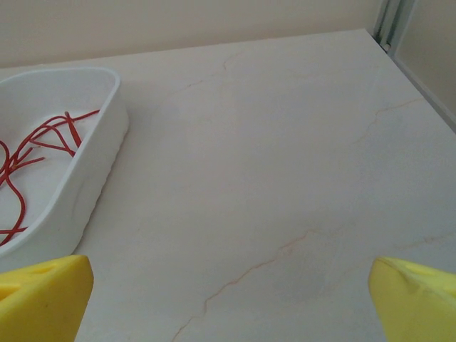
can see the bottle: 0
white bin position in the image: (93, 179)
